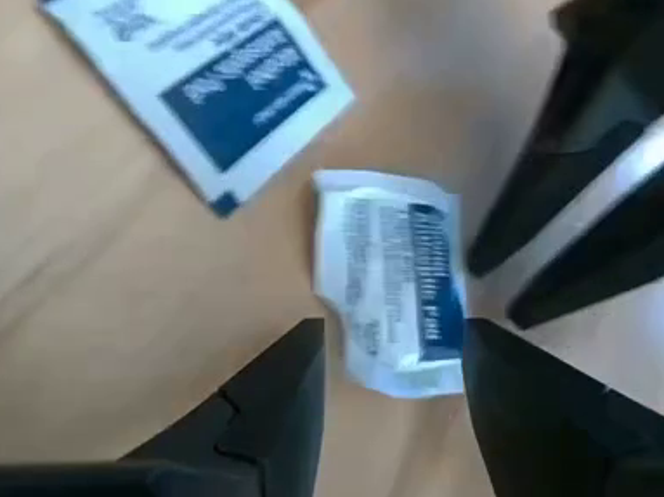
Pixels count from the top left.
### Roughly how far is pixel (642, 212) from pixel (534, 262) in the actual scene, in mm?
~37 mm

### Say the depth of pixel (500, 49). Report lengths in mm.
~183 mm

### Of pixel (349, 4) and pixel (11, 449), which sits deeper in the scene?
Pixel (349, 4)

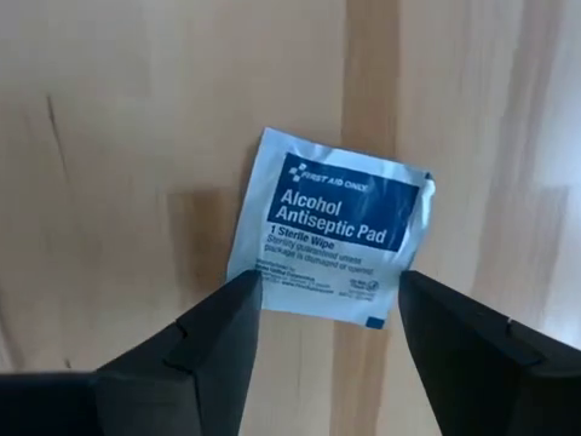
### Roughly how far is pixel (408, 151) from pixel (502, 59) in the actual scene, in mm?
~31 mm

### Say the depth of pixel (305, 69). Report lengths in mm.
~87 mm

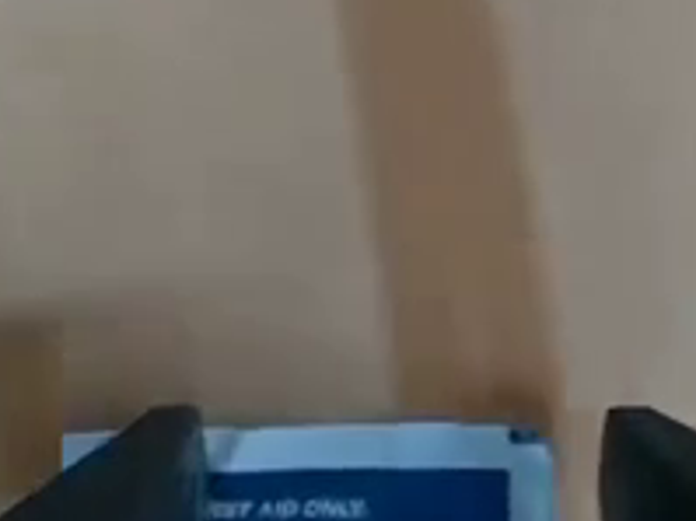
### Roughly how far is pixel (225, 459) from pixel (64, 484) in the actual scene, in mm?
~16 mm

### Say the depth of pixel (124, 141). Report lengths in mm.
~93 mm

